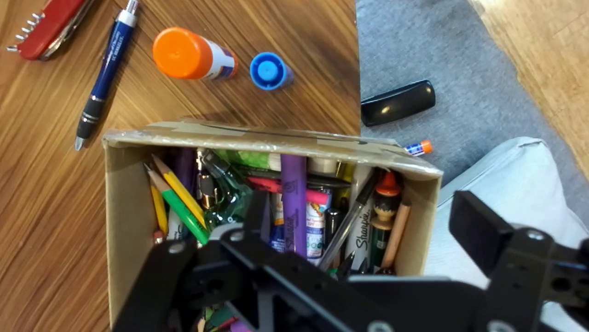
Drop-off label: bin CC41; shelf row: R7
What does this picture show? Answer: It shows an open cardboard box packed with pens, pencils and markers on a wooden surface, seen from above with black gripper parts in the foreground.
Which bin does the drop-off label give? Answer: Bin CC41
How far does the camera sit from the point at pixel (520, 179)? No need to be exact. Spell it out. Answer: Twenty-five inches
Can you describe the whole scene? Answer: An open cardboard box full of pens, pencils, markers and other small items sits on a wood-grain surface, with a blue pen, a red multi-tool, an orange-capped item and a small blue item lying near it. To the right are grey and pale fabric with a black object resting on the grey part. Black gripper parts reach in from the bottom and right of the view.
